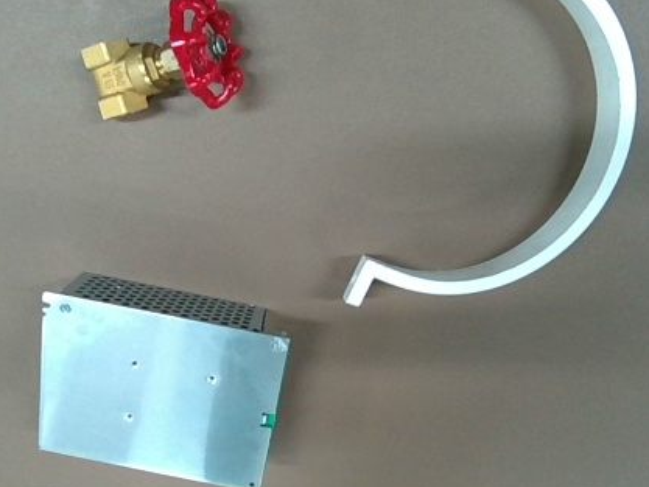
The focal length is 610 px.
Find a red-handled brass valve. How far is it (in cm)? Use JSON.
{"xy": [198, 58], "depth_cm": 26.0}
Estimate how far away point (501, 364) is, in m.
0.345
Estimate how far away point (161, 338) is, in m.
0.314
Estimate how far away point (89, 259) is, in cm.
34.4
